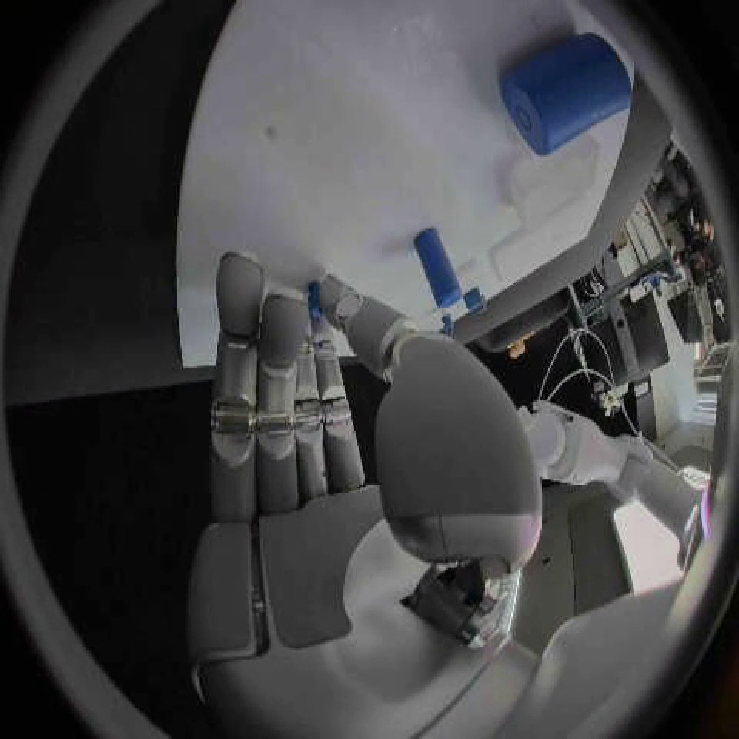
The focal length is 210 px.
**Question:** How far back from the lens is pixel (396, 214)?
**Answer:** 105 mm

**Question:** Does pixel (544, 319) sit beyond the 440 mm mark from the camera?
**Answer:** yes

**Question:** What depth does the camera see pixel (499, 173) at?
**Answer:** 90 mm

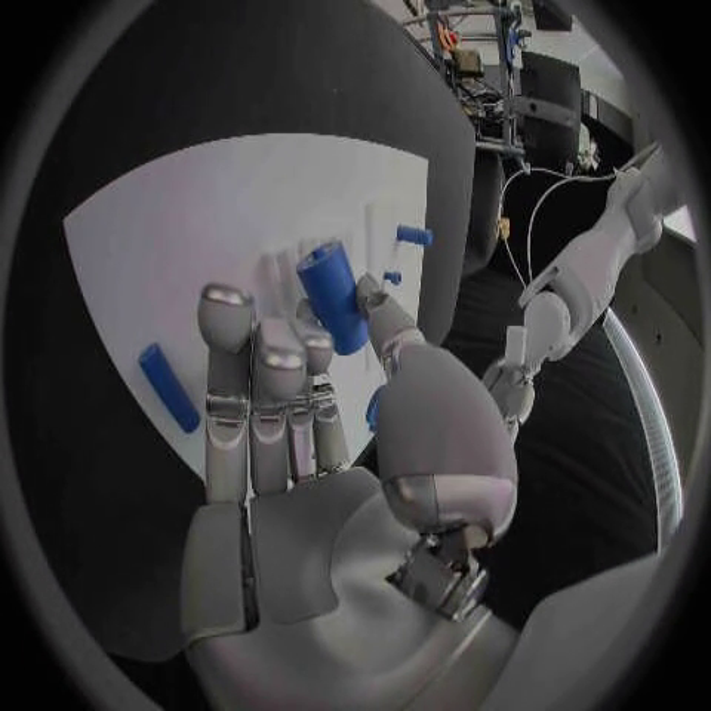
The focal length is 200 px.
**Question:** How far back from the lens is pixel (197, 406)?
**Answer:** 115 mm

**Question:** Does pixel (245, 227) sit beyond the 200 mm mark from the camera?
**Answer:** no

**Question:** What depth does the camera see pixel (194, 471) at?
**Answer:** 122 mm

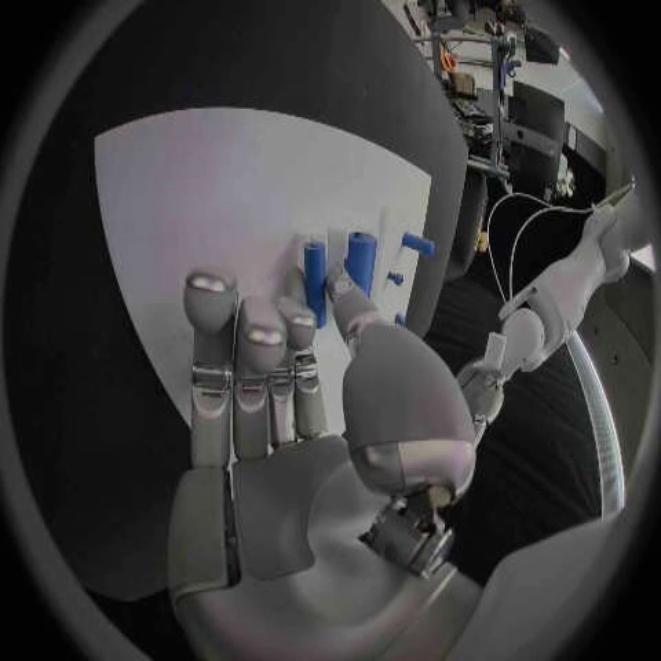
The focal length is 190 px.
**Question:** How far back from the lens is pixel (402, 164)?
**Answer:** 173 mm

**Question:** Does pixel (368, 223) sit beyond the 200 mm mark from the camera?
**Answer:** no

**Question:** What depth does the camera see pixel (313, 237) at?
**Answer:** 133 mm

